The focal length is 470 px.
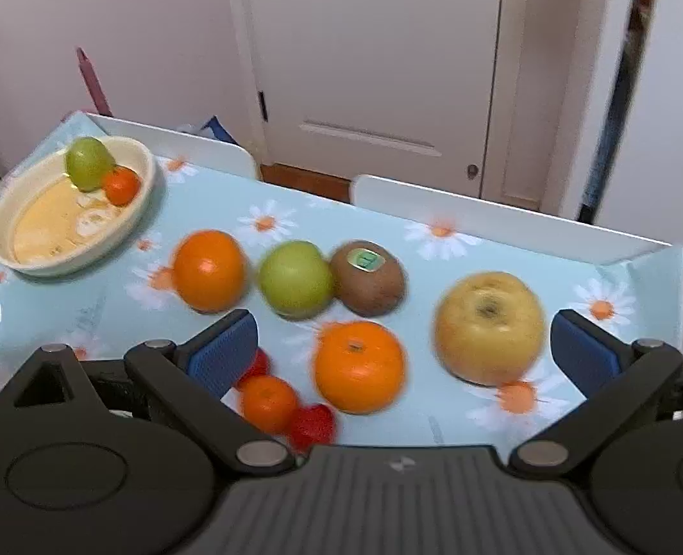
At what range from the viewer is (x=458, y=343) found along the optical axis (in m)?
0.280

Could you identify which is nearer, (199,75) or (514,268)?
(514,268)

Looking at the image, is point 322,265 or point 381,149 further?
point 381,149

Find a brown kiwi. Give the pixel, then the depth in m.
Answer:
(369, 277), 0.330 m

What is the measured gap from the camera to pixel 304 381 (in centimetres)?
32.0

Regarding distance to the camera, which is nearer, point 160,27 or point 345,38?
point 160,27

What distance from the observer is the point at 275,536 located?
4.8cm

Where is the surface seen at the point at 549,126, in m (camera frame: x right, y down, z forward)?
(0.569, -0.405, 1.173)

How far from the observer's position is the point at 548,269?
0.357m

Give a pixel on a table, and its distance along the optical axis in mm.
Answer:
(619, 250), 333 mm

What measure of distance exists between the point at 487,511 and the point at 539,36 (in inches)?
48.06

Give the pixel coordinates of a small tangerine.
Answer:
(267, 404)

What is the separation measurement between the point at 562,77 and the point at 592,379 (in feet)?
3.910

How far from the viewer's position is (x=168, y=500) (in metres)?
0.052

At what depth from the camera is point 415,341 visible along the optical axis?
0.333m

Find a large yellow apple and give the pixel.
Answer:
(489, 327)

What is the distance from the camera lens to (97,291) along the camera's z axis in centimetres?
38.7

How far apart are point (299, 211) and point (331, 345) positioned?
0.174 metres

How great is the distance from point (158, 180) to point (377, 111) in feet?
3.436

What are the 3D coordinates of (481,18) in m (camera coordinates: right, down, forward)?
(0.344, -0.644, 1.031)

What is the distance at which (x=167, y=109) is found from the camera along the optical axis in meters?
1.262
